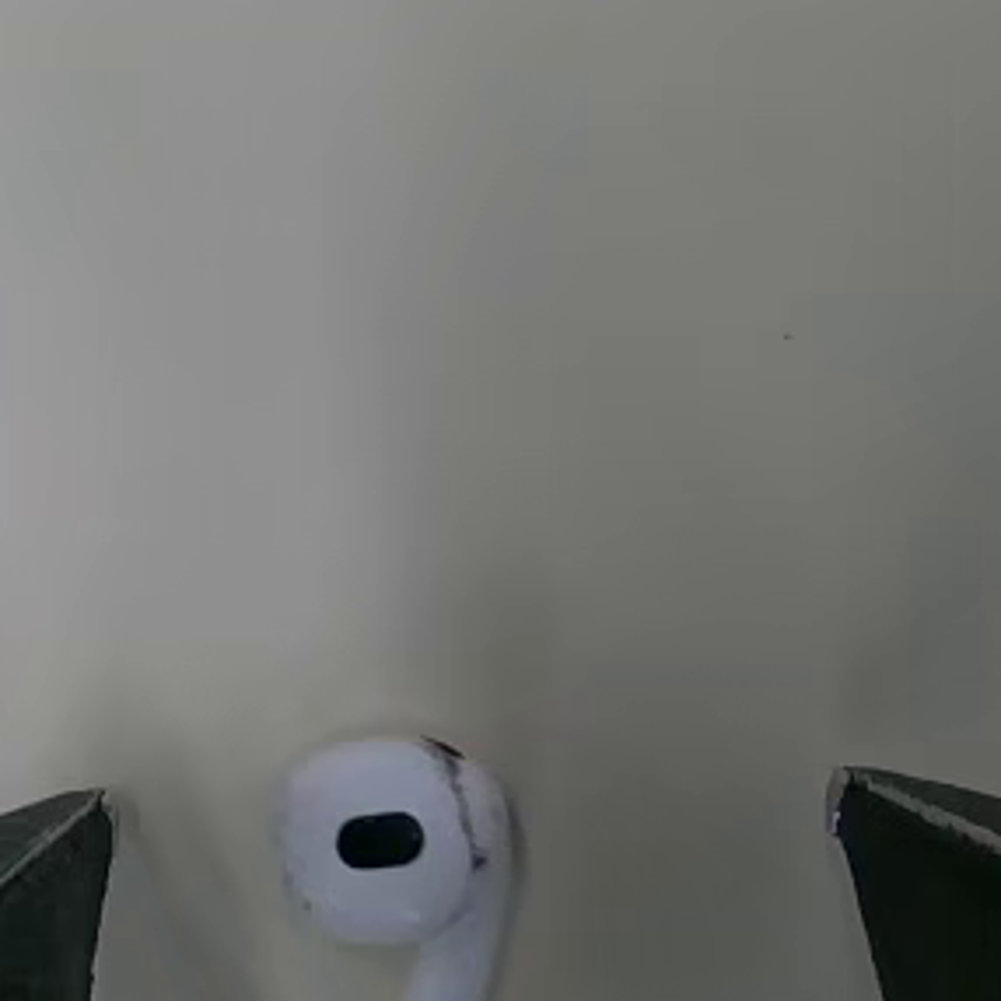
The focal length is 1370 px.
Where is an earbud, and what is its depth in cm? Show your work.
Pixel: (390, 824)
Endpoints: (309, 920), (505, 920)
Apparent size = 505 - 309 = 196 px
Actual size ~ 1.5 cm
Distance = focal length * actual size / apparent size = 1370 * 1.5 / 196 = 10.5 cm
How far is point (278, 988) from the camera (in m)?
0.108
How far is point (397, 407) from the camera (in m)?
0.096
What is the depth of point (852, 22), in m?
0.089
